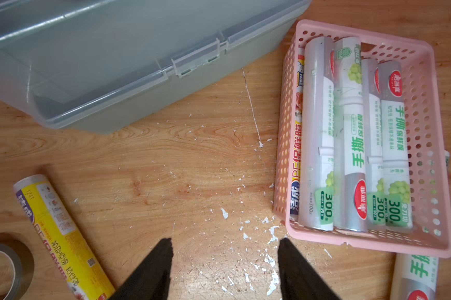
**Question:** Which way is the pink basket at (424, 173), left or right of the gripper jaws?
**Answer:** right

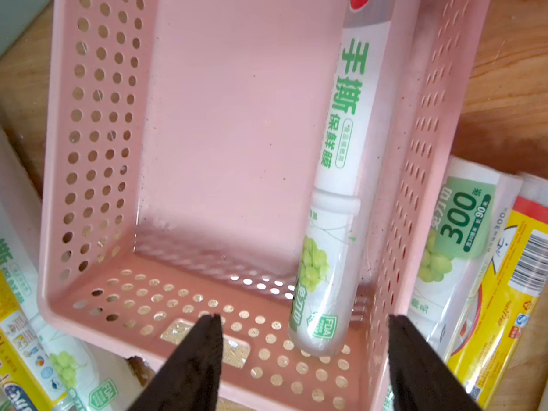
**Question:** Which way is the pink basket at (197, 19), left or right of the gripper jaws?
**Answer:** left

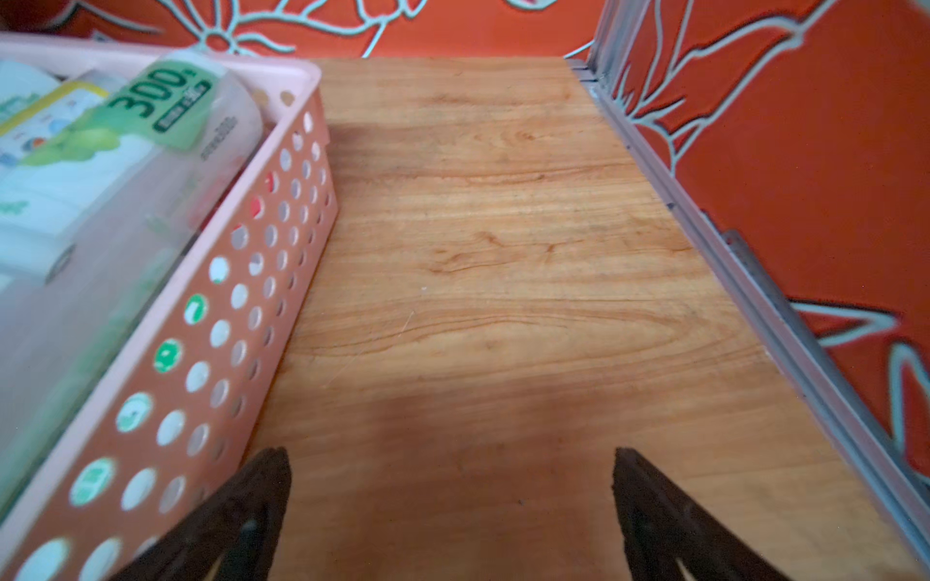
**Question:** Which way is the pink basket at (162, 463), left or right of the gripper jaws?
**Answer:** left

